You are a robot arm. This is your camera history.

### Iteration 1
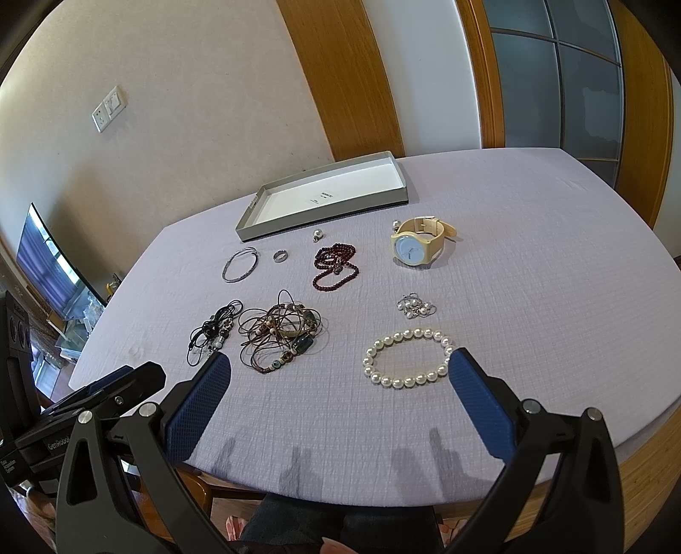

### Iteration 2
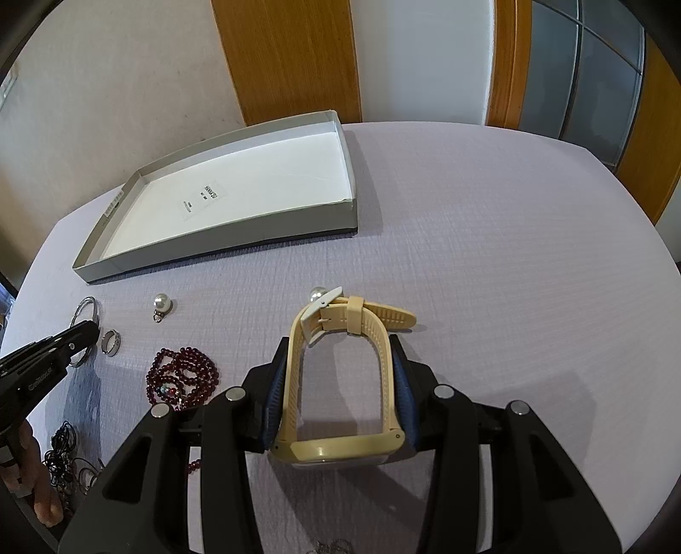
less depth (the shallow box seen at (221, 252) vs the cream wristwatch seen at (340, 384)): the cream wristwatch
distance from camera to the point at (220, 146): 28.1 cm
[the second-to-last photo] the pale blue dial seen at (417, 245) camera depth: 26.7 cm
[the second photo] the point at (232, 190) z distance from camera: 23.1 cm
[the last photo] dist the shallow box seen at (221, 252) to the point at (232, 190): 8.5 cm
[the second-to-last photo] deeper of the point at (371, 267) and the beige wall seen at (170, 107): the beige wall seen at (170, 107)
